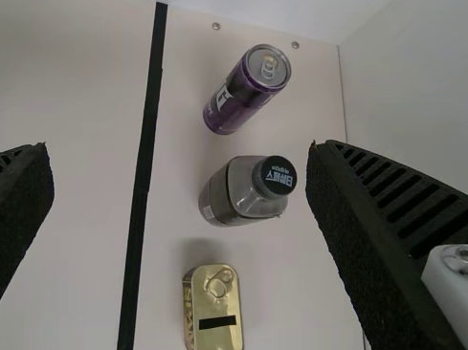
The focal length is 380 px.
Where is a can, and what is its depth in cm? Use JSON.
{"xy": [261, 74], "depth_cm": 40.2}
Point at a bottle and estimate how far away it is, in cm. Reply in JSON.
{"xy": [249, 190], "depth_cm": 36.3}
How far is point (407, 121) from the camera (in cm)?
48.7
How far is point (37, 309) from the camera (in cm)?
39.5
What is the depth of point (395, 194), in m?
0.085
